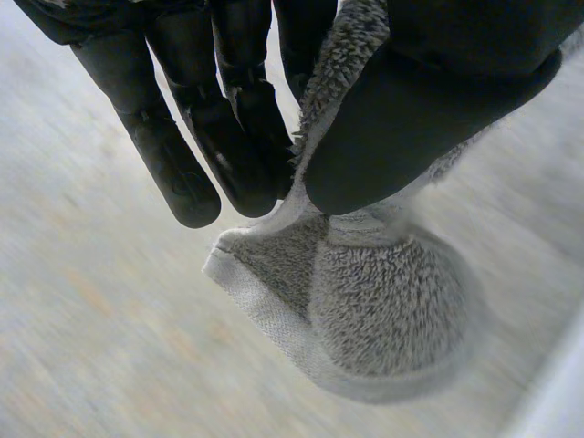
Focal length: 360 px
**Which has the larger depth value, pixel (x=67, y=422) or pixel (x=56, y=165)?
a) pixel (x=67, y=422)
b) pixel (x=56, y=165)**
b

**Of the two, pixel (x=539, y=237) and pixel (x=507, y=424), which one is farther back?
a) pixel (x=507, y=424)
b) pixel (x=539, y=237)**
b

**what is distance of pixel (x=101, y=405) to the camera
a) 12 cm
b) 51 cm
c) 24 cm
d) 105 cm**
b

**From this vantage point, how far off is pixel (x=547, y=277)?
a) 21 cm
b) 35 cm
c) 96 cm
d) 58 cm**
d

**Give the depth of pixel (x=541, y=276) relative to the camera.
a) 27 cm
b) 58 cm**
b

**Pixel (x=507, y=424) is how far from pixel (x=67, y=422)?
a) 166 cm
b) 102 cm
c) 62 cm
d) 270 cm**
c

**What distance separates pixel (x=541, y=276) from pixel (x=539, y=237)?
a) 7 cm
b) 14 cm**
a

